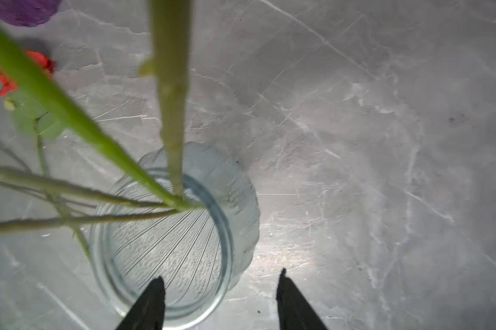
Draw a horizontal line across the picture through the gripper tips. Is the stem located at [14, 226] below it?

No.

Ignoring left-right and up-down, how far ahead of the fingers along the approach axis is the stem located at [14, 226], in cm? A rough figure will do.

22 cm along the approach axis.

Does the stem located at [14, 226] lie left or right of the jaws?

Left, no doubt.

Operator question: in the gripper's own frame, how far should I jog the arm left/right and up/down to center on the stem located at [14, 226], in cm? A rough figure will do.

You'd move 32 cm to the left and 17 cm down.

